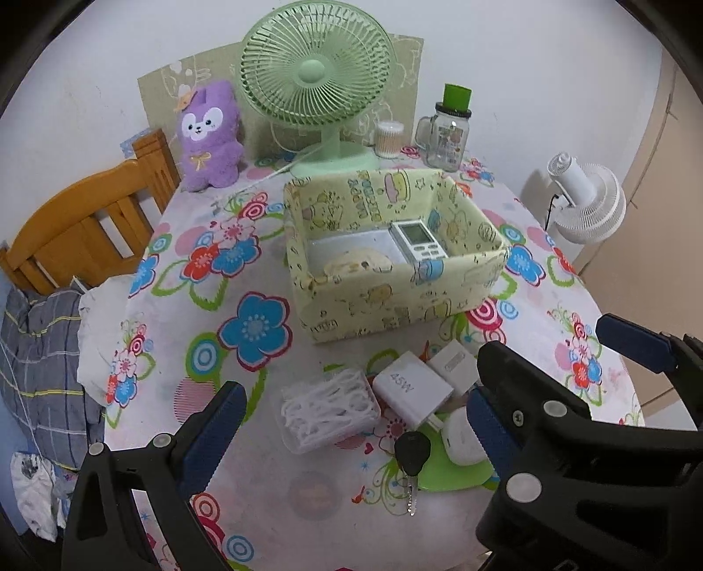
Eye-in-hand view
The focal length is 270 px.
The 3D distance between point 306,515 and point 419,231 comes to 33.5 cm.
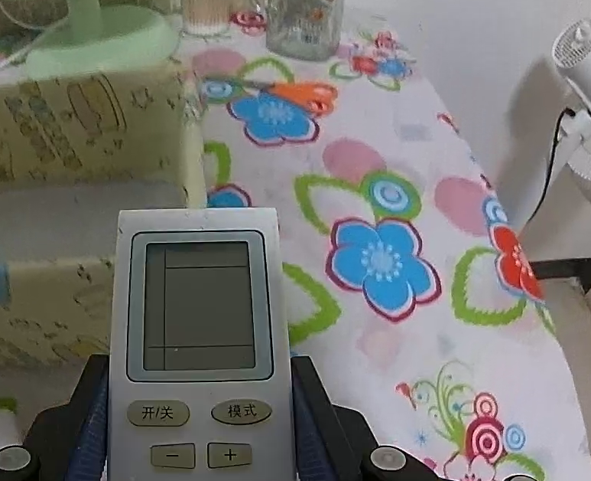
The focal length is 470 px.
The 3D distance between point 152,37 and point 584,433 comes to 52.3 cm.
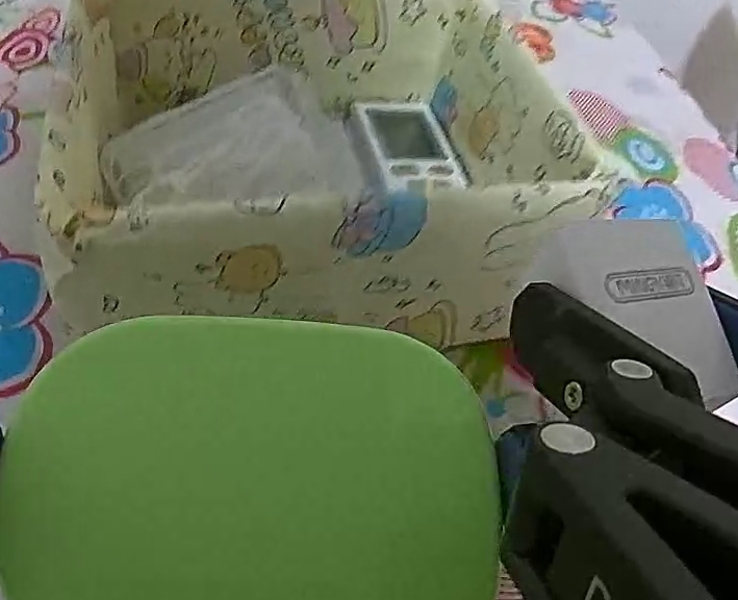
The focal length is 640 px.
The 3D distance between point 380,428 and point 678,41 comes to 85.8 cm.
